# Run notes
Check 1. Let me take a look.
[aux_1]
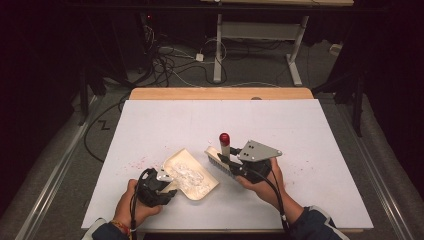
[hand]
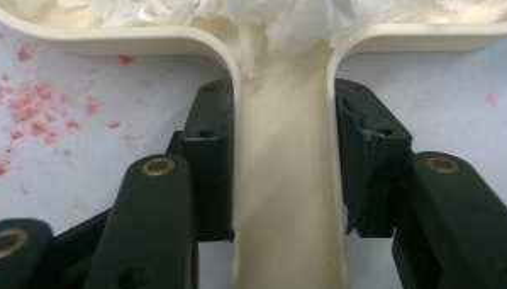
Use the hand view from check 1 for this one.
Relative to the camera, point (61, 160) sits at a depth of one hundred eleven millimetres.
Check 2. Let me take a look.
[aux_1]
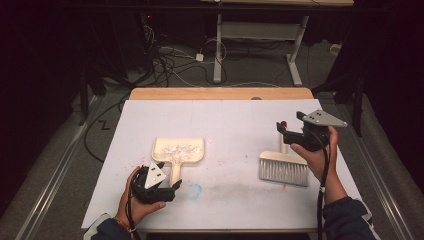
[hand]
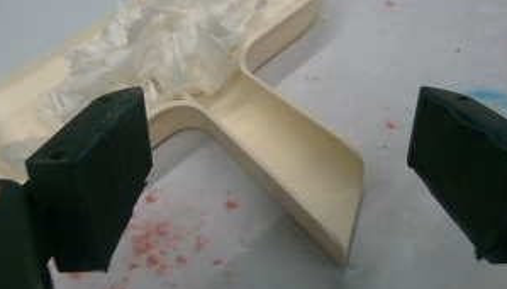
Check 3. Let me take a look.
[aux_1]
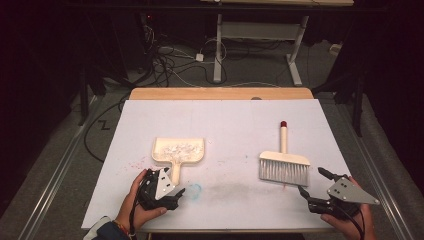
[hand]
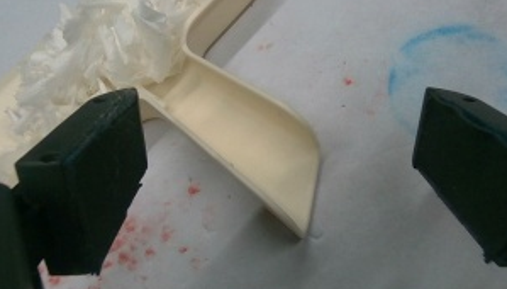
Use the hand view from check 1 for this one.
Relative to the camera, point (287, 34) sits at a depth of ninety-four millimetres.
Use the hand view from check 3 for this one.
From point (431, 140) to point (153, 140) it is one hundred five millimetres.
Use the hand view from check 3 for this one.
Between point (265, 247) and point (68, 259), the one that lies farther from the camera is point (265, 247).
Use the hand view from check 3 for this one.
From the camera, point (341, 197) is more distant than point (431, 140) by twenty-seven millimetres.
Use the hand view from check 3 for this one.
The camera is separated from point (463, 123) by seventy-nine millimetres.
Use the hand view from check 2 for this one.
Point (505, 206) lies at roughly seventy-one millimetres from the camera.
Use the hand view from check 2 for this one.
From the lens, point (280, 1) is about one hundred eighty-two millimetres away.
